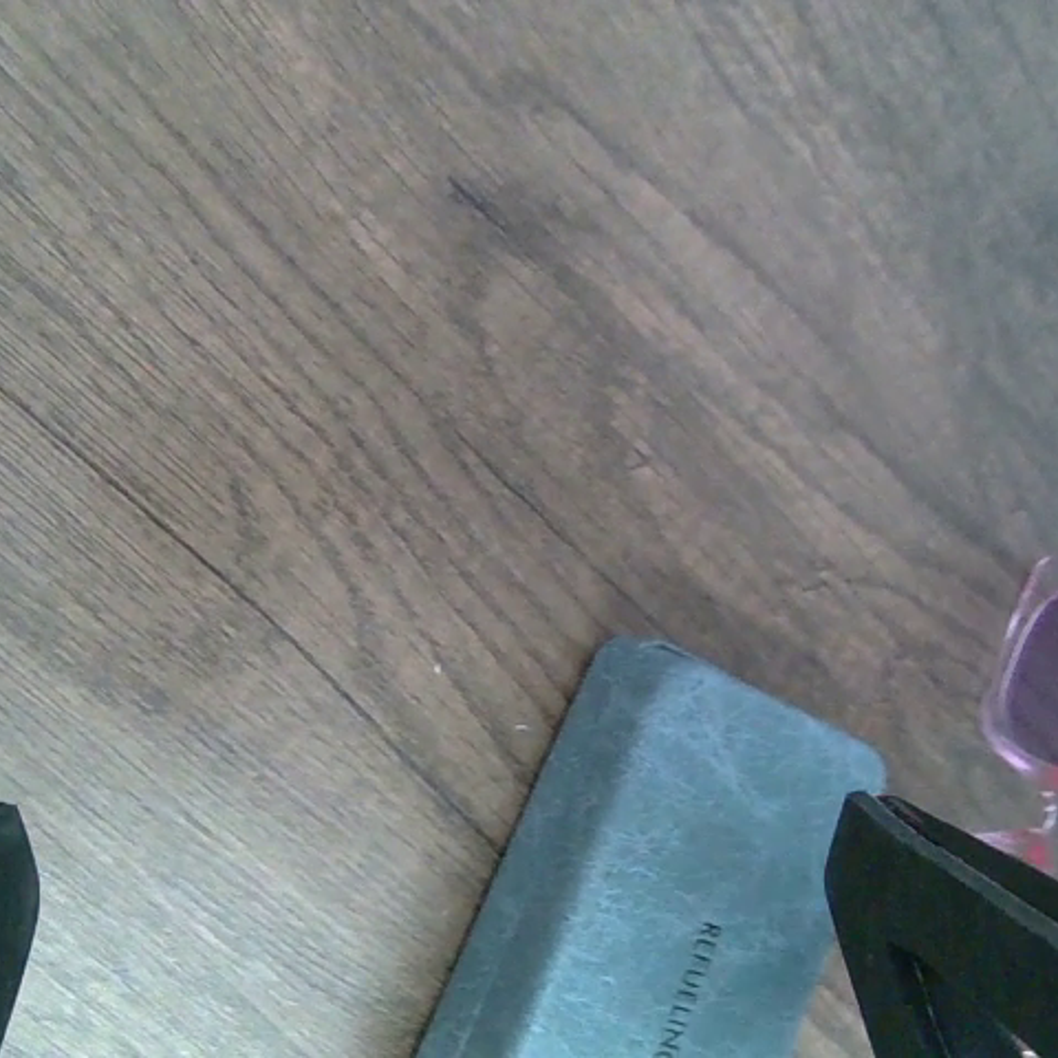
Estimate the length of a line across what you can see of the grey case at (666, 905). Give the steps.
Actual size ≈ 7.2 cm
Edges: (511, 837), (818, 972)
Size in pixels = √((818 - 511)² + (972 - 837)²) = 335 px
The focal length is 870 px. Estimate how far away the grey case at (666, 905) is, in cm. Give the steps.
Distance from the camera = focal length × actual size / size in pixels = 870 × 7.2 / 335 = 18.7 cm
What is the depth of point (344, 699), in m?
0.186
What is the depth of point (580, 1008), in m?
0.167
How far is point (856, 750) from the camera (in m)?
0.187
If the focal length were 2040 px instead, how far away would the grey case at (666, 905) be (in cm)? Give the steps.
Distance from the camera = focal length × actual size / size in pixels = 2040 × 7.2 / 335 = 43.8 cm
